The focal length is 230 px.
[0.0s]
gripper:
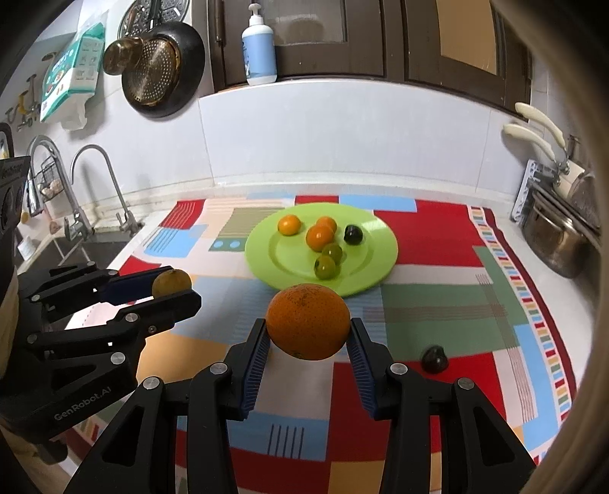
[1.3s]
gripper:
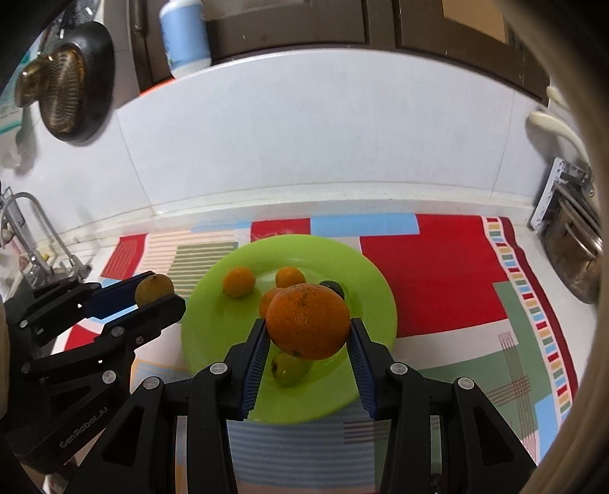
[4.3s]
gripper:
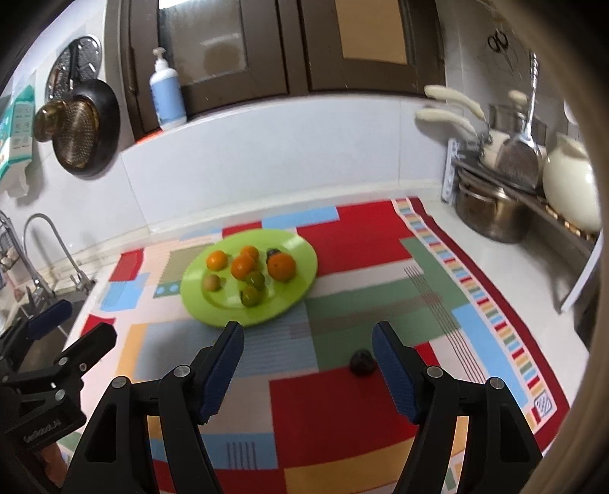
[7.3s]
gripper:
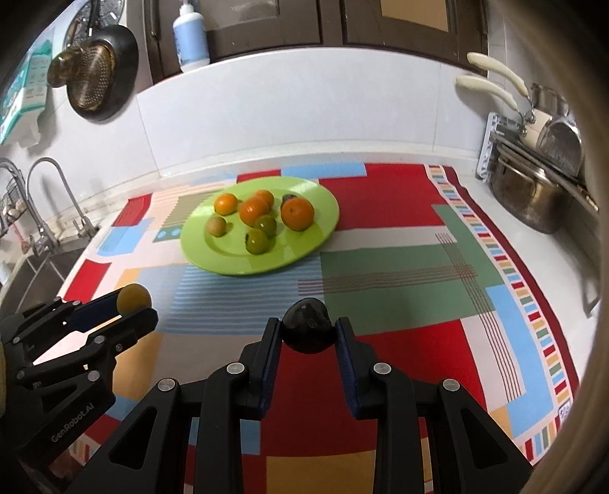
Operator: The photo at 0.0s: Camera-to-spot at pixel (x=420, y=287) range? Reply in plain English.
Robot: Relative to the camera, the spot at pixel (x=420, y=287) sits at a depth of 27.8 cm.
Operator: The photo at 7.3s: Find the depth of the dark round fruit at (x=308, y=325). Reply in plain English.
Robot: The distance between the lens and the dark round fruit at (x=308, y=325) is 10.5 cm.
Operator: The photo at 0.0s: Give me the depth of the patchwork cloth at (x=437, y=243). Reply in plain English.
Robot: Measured from the camera, the patchwork cloth at (x=437, y=243) is 34.6 cm away.
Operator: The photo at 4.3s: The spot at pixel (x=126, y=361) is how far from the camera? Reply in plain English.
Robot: Measured from the camera, the spot at pixel (x=126, y=361) is 24.1 cm away.
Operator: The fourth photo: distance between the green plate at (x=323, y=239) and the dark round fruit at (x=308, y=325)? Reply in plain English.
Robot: Going straight from the green plate at (x=323, y=239) to the dark round fruit at (x=308, y=325) covers 16.0 cm.
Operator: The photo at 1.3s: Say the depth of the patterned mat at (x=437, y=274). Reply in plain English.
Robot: The patterned mat at (x=437, y=274) appears at a camera distance of 25.7 cm.
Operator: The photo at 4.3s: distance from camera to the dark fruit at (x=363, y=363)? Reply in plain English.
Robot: The camera is separated from the dark fruit at (x=363, y=363) by 21.1 cm.
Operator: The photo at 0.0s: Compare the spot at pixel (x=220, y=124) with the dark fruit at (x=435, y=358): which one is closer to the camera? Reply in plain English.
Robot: Measured from the camera, the closer of the spot at pixel (x=220, y=124) and the dark fruit at (x=435, y=358) is the dark fruit at (x=435, y=358).
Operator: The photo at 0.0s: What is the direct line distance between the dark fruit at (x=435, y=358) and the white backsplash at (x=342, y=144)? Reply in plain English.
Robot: The distance of the dark fruit at (x=435, y=358) from the white backsplash at (x=342, y=144) is about 38.0 cm.
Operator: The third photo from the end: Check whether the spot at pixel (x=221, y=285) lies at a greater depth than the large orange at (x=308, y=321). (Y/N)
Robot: Y
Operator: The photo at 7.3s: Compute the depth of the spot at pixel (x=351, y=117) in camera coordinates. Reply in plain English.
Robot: Looking through the camera, the spot at pixel (x=351, y=117) is about 36.2 cm away.
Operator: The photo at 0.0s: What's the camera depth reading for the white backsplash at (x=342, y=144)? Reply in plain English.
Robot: In camera coordinates, the white backsplash at (x=342, y=144) has a depth of 39.6 cm.
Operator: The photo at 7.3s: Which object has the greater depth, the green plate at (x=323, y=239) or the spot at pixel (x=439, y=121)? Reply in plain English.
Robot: Between the spot at pixel (x=439, y=121) and the green plate at (x=323, y=239), the one that lies farther from the camera is the spot at pixel (x=439, y=121).
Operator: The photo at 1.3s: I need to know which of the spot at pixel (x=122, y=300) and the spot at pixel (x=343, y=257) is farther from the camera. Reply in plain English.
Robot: Depth comparison of the spot at pixel (x=122, y=300) and the spot at pixel (x=343, y=257): the farther is the spot at pixel (x=343, y=257).
